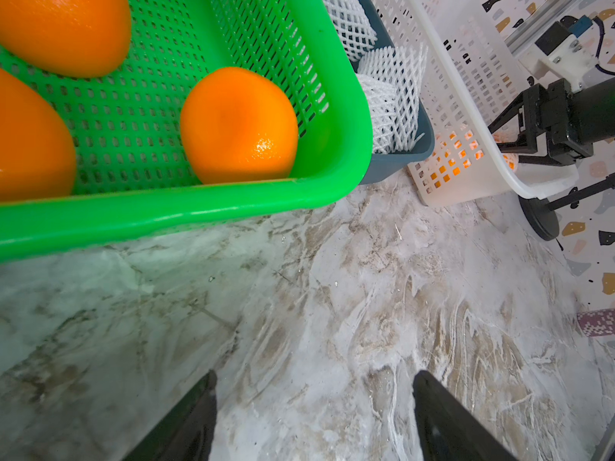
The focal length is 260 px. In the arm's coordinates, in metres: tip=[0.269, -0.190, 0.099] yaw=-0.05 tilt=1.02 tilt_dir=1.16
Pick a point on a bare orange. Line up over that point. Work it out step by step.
Bare orange: at (71, 37)
Going straight down, the gripper lands at: (245, 381)
Gap right in the image ~ -0.125 m
Gap up in the image ~ 0.153 m
Image right, in the arm's axes = (cos(yaw), sin(yaw)) = (cos(-0.05), sin(-0.05)) = (0.999, -0.050)
Image up, in the arm's axes = (-sin(yaw), cos(yaw)) = (0.050, 0.999)
Move = gap right * image right + gap up * image up = -0.125 * (0.999, -0.050) + 0.153 * (0.050, 0.999) = (-0.117, 0.159) m
Target = tip + move = (0.269, -0.190) + (-0.117, 0.159) = (0.152, -0.031) m
Length of the move = sqrt((-0.117)**2 + 0.159**2) = 0.197 m
Lined up already (within 0.02 m)? 0.197 >= 0.02, so no
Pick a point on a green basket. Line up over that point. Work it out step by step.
Green basket: at (255, 31)
Going straight down, the gripper lands at: (245, 381)
Gap right in the image ~ -0.037 m, ignoring height (the point only appears right of the landing spot because of the viewpoint)
Gap up in the image ~ 0.221 m
Image right, in the arm's axes = (cos(yaw), sin(yaw)) = (cos(-0.05), sin(-0.05)) = (0.999, -0.050)
Image up, in the arm's axes = (-sin(yaw), cos(yaw)) = (0.050, 0.999)
Move = gap right * image right + gap up * image up = -0.037 * (0.999, -0.050) + 0.221 * (0.050, 0.999) = (-0.026, 0.223) m
Target = tip + move = (0.269, -0.190) + (-0.026, 0.223) = (0.243, 0.033) m
Length of the move = sqrt((-0.026)**2 + 0.223**2) = 0.225 m
Lined up already (within 0.02 m)? 0.225 >= 0.02, so no
